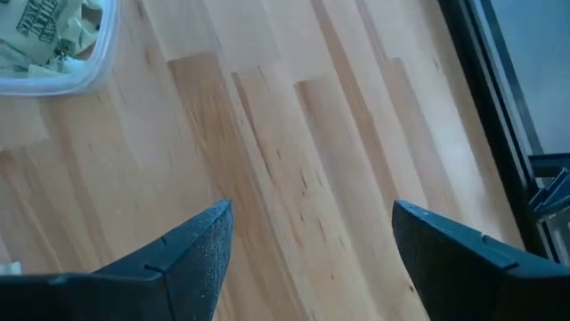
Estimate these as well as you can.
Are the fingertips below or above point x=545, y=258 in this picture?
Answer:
above
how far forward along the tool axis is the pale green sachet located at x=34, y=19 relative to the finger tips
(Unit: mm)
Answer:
96 millimetres
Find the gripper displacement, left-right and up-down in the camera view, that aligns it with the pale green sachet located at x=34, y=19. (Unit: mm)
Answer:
left: 165 millimetres, up: 75 millimetres
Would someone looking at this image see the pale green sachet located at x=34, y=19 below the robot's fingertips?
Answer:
no
